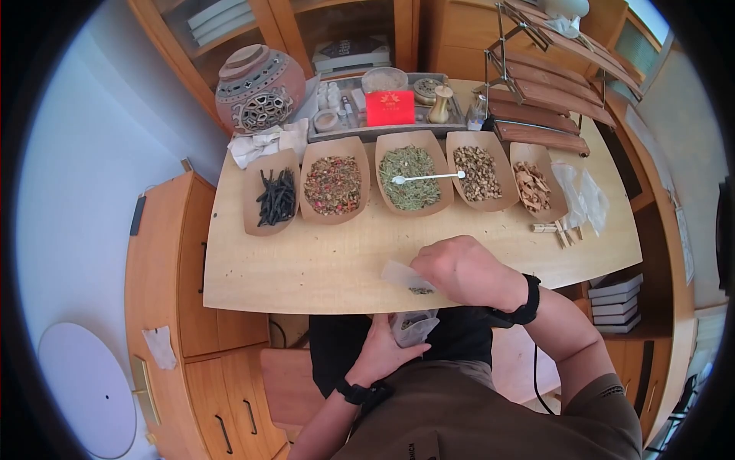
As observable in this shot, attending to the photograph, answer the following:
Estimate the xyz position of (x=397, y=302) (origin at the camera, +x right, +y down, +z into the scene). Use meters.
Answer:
(0.033, 0.104, 0.360)

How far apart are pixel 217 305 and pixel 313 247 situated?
0.235 meters

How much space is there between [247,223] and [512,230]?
48.3 cm

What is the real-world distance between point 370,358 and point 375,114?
43.8 cm

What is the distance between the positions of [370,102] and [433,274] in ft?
1.103

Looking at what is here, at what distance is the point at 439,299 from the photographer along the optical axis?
35.8cm

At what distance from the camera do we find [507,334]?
0.574 metres

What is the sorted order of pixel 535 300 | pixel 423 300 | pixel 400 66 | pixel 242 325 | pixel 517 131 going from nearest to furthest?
1. pixel 535 300
2. pixel 423 300
3. pixel 517 131
4. pixel 400 66
5. pixel 242 325

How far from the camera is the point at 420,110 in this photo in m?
0.456

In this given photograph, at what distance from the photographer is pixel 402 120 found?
1.392 feet

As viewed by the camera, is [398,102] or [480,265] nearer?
[480,265]

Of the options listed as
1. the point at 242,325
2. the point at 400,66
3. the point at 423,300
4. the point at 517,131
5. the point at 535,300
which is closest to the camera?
the point at 535,300

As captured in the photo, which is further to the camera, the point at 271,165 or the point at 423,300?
the point at 271,165

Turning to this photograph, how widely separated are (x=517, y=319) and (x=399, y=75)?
516 mm

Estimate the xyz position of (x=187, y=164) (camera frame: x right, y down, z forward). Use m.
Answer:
(-0.928, -0.355, 0.850)

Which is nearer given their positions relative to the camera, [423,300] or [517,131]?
[423,300]

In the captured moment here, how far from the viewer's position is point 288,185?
0.409 m

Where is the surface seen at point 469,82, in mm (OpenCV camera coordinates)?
(239, -396, 479)

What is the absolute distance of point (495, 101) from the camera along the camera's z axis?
42.9 centimetres

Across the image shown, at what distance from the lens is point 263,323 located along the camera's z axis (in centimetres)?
95.7

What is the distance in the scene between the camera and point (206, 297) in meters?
0.378

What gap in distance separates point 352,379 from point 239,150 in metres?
0.494

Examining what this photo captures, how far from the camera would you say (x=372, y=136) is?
412mm
